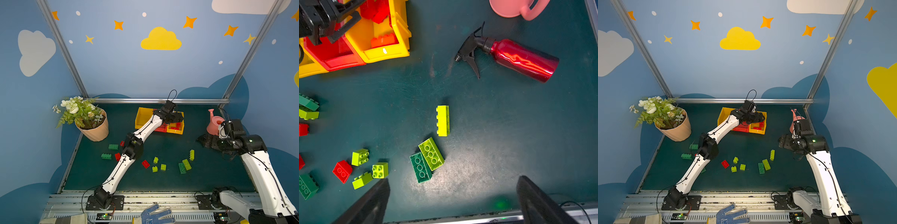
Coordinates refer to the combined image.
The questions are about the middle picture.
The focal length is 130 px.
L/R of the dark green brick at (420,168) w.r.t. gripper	Left
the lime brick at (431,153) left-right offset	Left 3.6 centimetres
